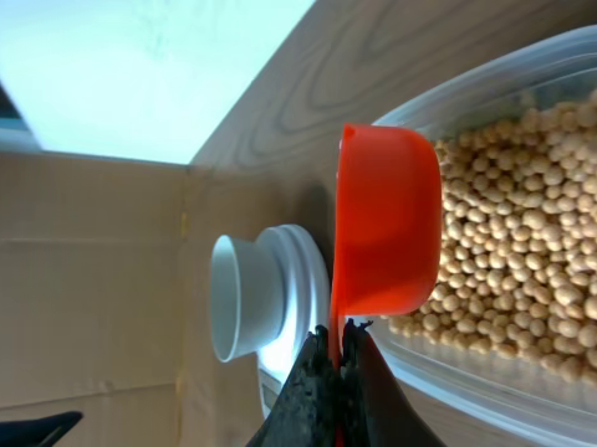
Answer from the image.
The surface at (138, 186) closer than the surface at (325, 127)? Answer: No.
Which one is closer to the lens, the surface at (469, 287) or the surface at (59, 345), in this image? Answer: The surface at (469, 287).
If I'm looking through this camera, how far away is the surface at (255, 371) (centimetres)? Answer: 55.8 centimetres.
